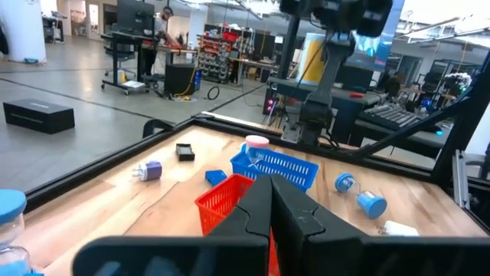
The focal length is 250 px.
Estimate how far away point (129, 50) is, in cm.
404.4
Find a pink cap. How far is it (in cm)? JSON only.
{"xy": [256, 141], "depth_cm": 45.3}
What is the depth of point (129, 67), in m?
4.727
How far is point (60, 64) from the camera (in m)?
4.976
